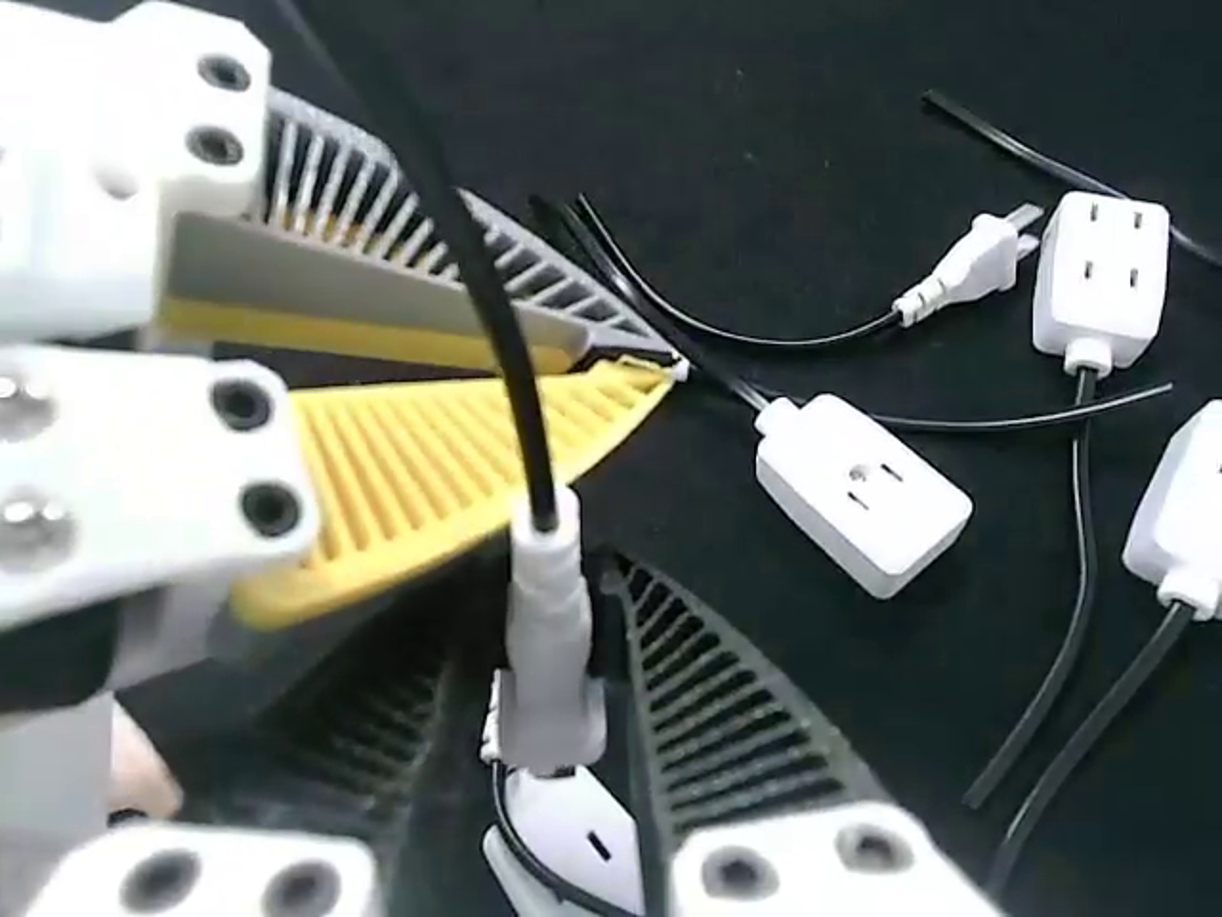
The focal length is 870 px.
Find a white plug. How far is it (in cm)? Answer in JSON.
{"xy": [978, 266], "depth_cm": 25.6}
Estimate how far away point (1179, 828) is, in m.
0.19
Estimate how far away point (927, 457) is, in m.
0.24
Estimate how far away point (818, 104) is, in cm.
31.5
